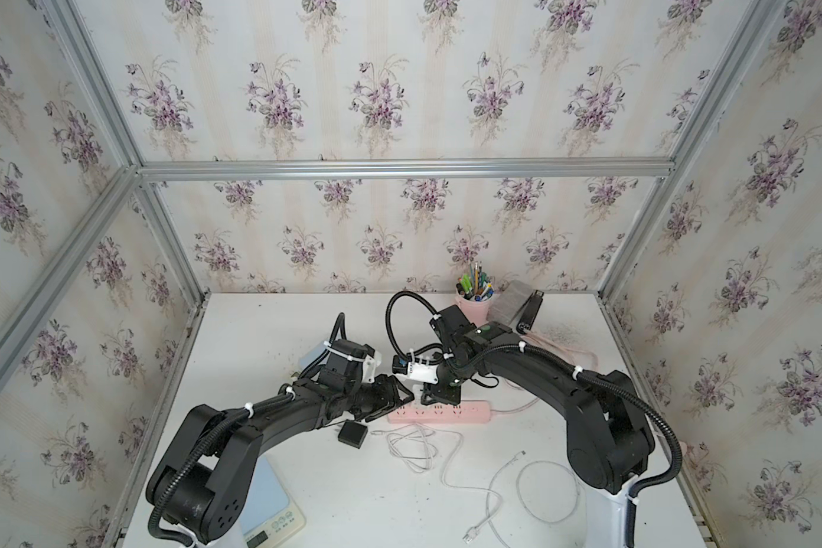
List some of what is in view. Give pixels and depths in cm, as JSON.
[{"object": "aluminium enclosure frame", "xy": [143, 169], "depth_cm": 93.5}, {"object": "thin white USB cable", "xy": [491, 481], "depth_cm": 88.3}]
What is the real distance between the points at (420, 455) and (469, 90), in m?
0.757
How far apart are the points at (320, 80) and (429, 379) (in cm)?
63.0
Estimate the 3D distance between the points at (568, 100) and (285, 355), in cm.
84.7
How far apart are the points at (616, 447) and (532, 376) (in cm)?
13.4
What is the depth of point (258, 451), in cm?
50.2
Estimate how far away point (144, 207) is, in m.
0.998
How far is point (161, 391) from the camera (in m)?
1.058
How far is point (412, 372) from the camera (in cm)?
83.8
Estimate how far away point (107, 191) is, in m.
0.857
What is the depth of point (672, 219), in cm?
101.0
